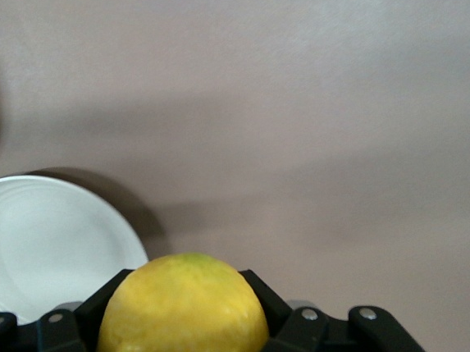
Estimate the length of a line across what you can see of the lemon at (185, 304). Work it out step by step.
Physical size ≈ 5.4 cm
Opposite edges: (108, 304), (259, 304)
Apparent size = 259 - 108 = 151 px
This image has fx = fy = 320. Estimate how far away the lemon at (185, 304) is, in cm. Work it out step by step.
Depth = focal length × physical size / apparent size = 320 × 5.4 / 151 = 11.4 cm
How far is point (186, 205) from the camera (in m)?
0.299
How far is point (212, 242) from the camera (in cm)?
30.9
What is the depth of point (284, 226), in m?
0.301
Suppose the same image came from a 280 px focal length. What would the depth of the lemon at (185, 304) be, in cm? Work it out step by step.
Depth = focal length × physical size / apparent size = 280 × 5.4 / 151 = 10.0 cm
